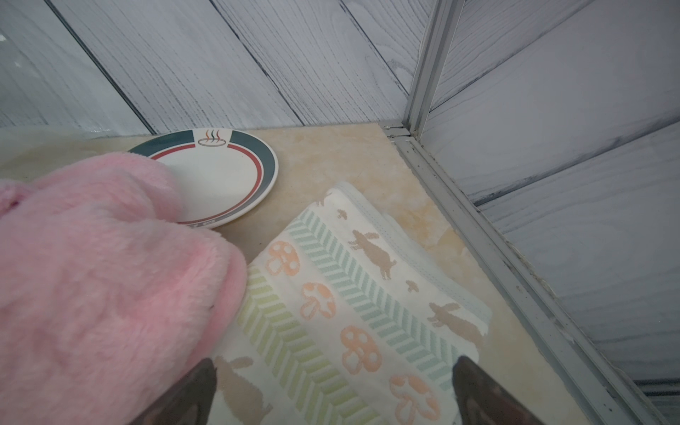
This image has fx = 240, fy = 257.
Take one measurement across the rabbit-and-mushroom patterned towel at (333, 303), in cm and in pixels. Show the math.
Real size ≈ 16.8 cm
Edge pixels: (242, 303), (483, 303)
Size in pixels = 483 - 242 = 241 px
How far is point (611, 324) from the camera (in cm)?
21.7
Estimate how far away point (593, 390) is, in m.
0.176
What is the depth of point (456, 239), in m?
0.243
